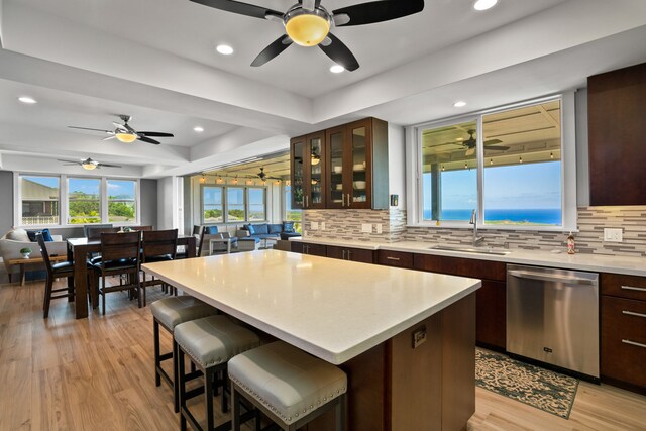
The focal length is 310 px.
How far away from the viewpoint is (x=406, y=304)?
52.2 inches

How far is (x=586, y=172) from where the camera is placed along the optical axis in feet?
8.89

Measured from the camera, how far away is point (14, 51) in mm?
2090

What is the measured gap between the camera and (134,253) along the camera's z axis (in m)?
4.10

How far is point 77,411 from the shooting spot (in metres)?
2.02

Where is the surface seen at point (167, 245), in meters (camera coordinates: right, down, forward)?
(-2.22, 0.43, 4.41)

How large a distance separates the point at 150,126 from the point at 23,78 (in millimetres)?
2779

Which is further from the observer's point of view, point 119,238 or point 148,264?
point 119,238

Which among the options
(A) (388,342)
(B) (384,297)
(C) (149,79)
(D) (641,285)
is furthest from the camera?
(C) (149,79)

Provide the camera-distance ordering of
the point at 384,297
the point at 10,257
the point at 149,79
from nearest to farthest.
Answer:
the point at 384,297 < the point at 149,79 < the point at 10,257

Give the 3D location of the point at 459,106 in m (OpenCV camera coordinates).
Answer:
(1.42, -1.13, 3.21)

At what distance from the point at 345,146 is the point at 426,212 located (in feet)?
4.40

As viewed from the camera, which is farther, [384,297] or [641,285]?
[641,285]

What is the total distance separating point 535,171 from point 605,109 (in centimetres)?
86

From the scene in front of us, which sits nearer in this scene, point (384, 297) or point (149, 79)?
point (384, 297)

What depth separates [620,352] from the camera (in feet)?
7.06

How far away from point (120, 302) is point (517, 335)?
4.97m

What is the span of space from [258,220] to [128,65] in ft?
34.4

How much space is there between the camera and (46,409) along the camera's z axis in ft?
6.68

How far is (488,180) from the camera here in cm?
342

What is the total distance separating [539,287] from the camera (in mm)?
2457

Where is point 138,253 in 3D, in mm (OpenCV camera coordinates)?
(-2463, 513, 4141)

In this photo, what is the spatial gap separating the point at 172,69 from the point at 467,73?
2510 millimetres
